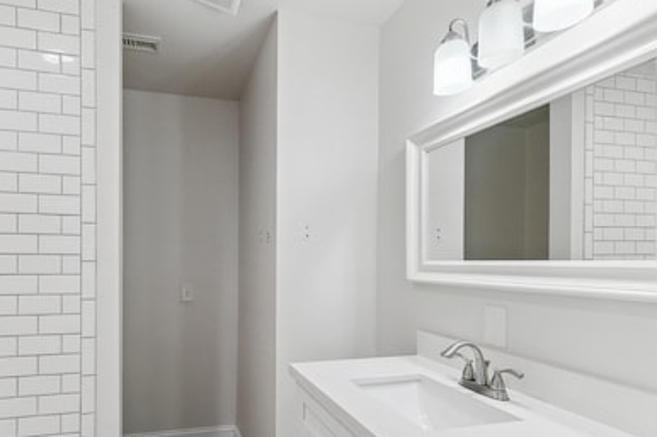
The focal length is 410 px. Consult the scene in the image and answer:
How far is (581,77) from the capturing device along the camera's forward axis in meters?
1.20

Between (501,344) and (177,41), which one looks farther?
(177,41)

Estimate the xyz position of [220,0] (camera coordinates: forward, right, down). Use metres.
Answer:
(1.87, -0.50, -0.95)

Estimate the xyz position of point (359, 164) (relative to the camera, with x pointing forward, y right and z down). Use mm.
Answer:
(2087, 120, -248)

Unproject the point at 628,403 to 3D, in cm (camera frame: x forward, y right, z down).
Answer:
(103, 65, 42)

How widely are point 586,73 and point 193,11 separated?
5.21 feet

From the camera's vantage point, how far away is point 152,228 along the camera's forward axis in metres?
2.62

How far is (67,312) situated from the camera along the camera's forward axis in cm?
149

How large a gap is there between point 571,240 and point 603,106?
1.08 ft

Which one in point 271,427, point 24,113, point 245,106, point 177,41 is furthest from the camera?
point 245,106

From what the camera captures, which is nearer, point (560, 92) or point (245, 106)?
point (560, 92)

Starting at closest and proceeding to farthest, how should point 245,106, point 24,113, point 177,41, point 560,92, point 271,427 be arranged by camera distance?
point 560,92 → point 24,113 → point 271,427 → point 177,41 → point 245,106

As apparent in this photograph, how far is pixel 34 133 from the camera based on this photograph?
1.50m

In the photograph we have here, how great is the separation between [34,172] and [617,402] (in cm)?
196

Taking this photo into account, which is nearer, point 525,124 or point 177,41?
point 525,124

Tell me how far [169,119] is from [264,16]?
1.09 meters

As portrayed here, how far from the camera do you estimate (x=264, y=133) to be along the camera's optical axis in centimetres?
217

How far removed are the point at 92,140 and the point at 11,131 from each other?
0.30m

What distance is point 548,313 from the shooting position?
1244 millimetres

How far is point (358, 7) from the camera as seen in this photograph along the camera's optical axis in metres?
2.04

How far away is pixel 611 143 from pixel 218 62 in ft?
6.41

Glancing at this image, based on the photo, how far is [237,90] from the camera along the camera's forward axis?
2.80 metres

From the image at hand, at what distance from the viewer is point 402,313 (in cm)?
187
